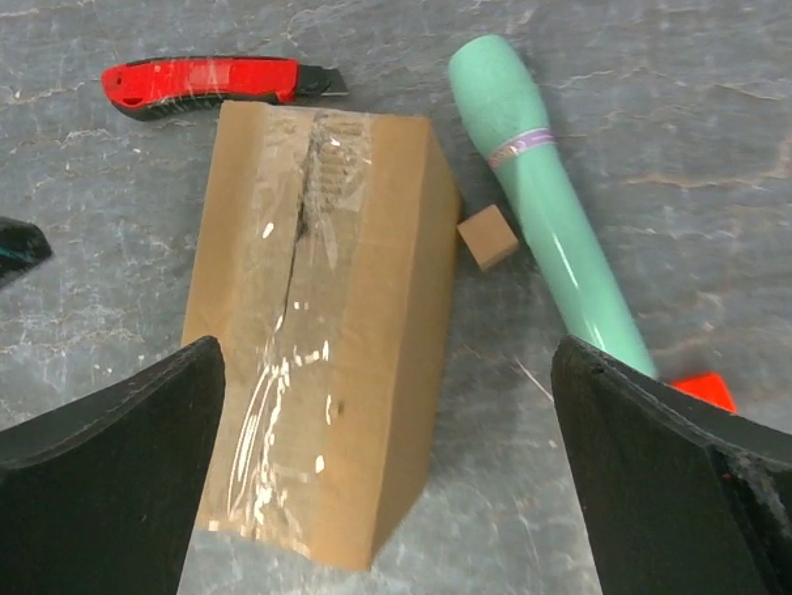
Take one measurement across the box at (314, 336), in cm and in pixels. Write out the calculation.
Actual size ≈ 17.3 cm
Endpoints: (289, 549), (342, 111)
Size in pixels = sqrt((342 - 289)^2 + (549 - 111)^2) = 441 px
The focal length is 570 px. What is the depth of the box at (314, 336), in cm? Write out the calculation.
Distance from the camera = focal length * actual size / size in pixels = 570 * 17.3 / 441 = 22.4 cm
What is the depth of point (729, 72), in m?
0.311
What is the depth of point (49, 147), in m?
0.417
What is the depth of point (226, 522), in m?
0.222
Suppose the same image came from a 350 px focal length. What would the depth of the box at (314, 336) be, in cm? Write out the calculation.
Distance from the camera = focal length * actual size / size in pixels = 350 * 17.3 / 441 = 13.7 cm
